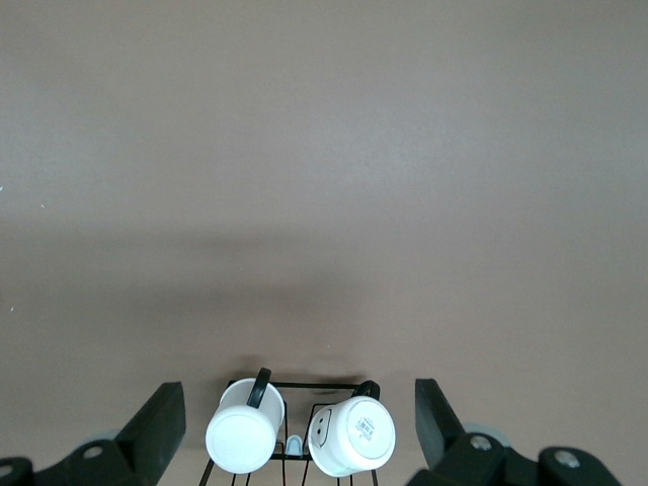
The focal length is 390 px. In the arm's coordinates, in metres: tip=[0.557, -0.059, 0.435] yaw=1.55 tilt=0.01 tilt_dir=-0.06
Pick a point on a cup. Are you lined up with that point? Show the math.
Cup: at (241, 432)
Going straight down, the gripper lands at: (316, 247)
Error right in the image: about -0.095 m
Error up in the image: about -0.214 m
Image right, in the arm's axes = (cos(yaw), sin(yaw)) = (cos(1.55), sin(1.55)) = (0.021, 1.000)
Image up, in the arm's axes = (-sin(yaw), cos(yaw)) = (-1.000, 0.021)
Move = error right * image right + error up * image up = -0.095 * (0.021, 1.000) + (-0.214) * (-1.000, 0.021) = (0.212, -0.099) m
Target = tip + move = (0.557, -0.059) + (0.212, -0.099) = (0.769, -0.158) m
Distance to move = sqrt(0.212^2 + (-0.099)^2) = 0.234 m
Lined up (within 0.02 m)? 0.234 >= 0.02, so no
